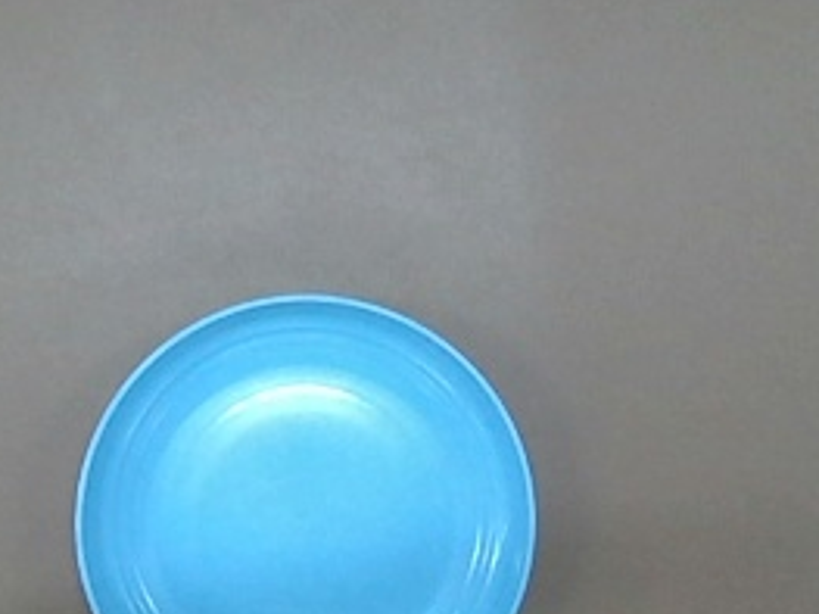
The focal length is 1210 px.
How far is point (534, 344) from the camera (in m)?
0.542
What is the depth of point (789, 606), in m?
0.553
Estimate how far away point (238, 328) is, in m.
0.523
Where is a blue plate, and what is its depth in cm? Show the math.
Location: (309, 484)
Edges: (76, 523), (534, 523)
Apparent size = 534 - 76 = 458 px
Actual size ~ 19.8 cm
Distance = focal length * actual size / apparent size = 1210 * 19.8 / 458 = 52.3 cm
